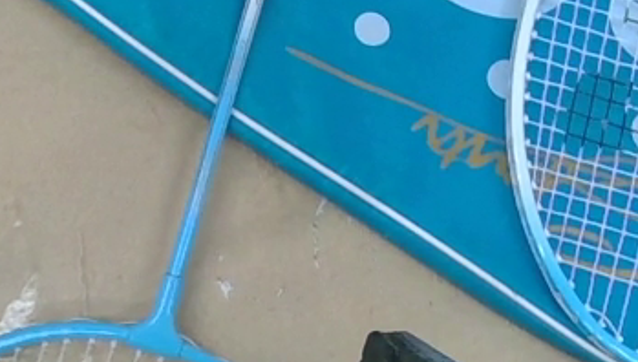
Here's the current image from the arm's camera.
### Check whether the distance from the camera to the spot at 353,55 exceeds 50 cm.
no

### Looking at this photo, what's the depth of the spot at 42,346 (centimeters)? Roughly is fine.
It's roughly 30 cm from the lens.

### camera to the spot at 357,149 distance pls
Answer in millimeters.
Somewhere near 331 mm.

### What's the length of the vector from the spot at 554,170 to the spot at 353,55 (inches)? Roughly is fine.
Roughly 4 in.

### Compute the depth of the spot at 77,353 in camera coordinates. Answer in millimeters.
The spot at 77,353 sits about 305 mm away.

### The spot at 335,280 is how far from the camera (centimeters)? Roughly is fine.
It's about 33 cm away.

